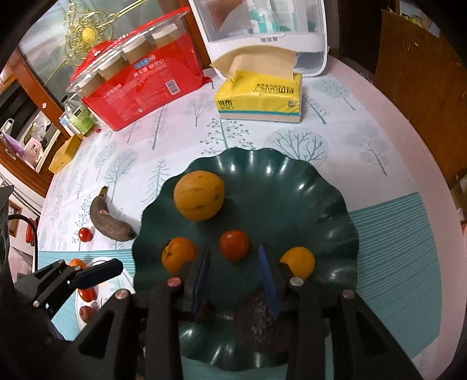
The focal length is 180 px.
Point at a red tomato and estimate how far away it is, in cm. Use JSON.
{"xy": [234, 245], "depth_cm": 15.3}
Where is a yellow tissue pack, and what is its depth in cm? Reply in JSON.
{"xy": [259, 97], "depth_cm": 21.9}
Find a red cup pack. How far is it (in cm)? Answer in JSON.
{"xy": [137, 81], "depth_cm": 27.7}
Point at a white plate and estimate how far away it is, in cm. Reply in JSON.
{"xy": [102, 295], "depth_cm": 18.9}
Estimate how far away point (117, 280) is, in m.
0.195
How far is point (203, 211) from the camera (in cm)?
16.9
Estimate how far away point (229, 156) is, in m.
0.206
